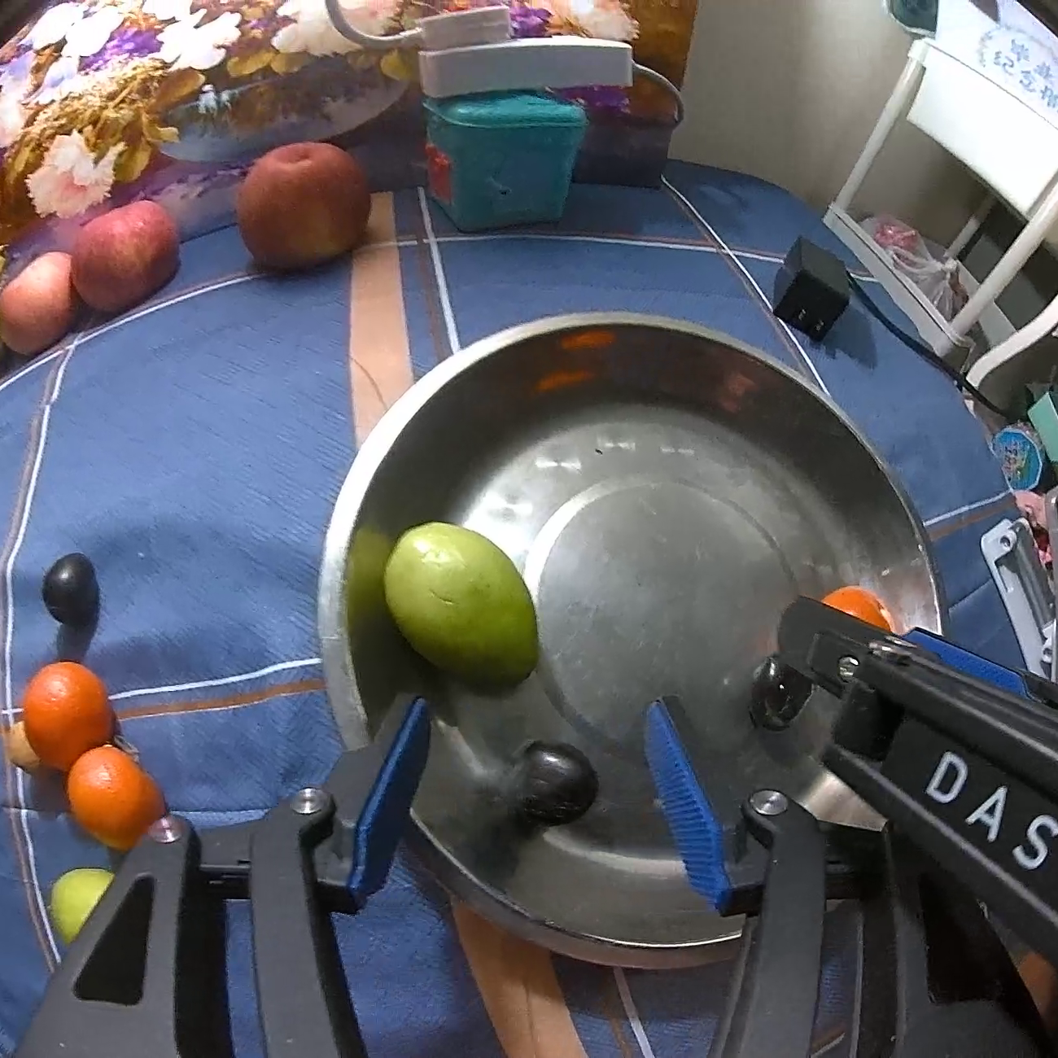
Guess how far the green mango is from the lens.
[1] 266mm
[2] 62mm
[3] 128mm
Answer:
3
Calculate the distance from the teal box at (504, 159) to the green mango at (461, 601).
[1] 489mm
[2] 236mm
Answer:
2
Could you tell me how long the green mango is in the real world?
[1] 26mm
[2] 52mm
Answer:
2
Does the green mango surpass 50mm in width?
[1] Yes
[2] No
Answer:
2
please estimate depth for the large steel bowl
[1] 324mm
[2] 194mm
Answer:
2
